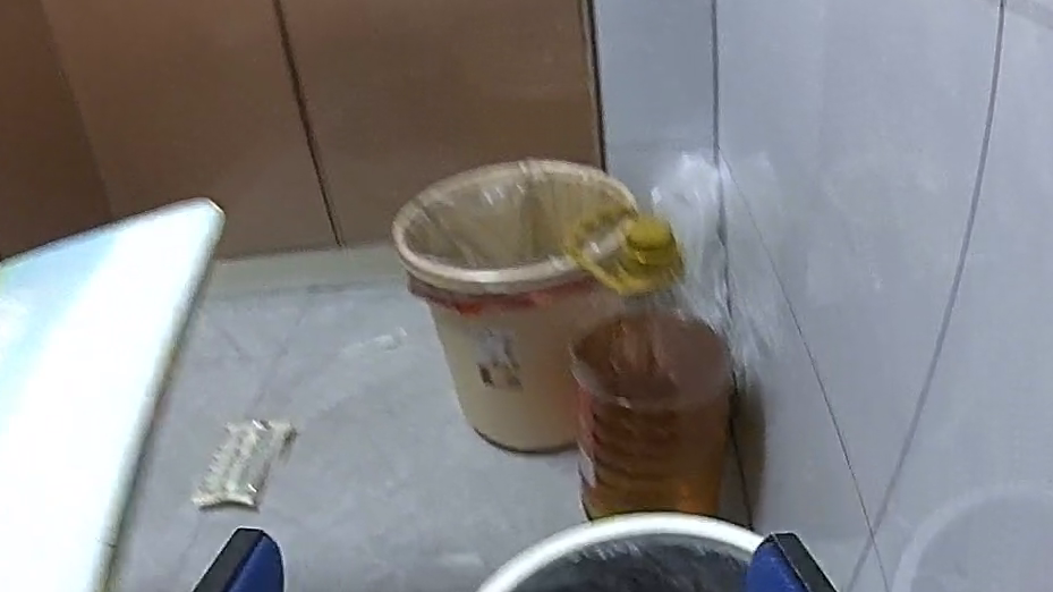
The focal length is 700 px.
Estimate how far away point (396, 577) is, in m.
0.743
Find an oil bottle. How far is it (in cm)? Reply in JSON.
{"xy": [653, 371], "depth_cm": 63.0}
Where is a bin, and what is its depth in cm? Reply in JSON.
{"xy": [483, 243], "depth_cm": 88.4}
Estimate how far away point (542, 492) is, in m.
0.816
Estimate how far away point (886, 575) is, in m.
0.341
